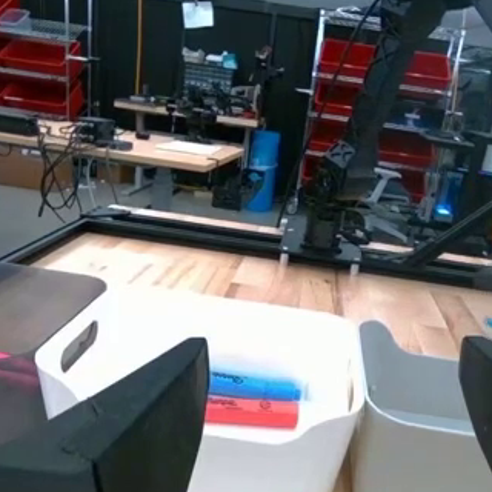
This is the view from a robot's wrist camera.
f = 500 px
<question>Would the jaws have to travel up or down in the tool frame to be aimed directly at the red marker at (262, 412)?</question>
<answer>It's down.</answer>
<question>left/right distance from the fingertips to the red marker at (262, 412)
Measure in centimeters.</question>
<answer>Roughly 3.6 centimeters left.</answer>
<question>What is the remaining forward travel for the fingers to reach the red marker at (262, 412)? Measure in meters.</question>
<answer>Approx. 0.227 meters.</answer>
